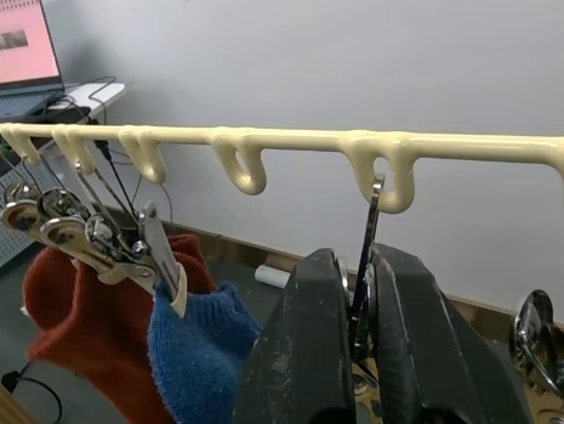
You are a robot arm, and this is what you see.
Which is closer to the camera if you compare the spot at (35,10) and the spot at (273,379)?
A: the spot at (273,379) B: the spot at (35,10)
A: the spot at (273,379)
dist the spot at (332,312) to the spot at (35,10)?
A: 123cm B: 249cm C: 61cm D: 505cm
A: 123cm
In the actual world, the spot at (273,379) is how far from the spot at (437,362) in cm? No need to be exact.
2cm
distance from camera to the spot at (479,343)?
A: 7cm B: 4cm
A: 7cm
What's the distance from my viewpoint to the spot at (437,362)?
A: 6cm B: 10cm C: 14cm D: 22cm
A: 6cm
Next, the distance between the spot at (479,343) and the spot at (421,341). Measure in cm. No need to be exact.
1cm
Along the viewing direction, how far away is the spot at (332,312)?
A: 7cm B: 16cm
A: 7cm
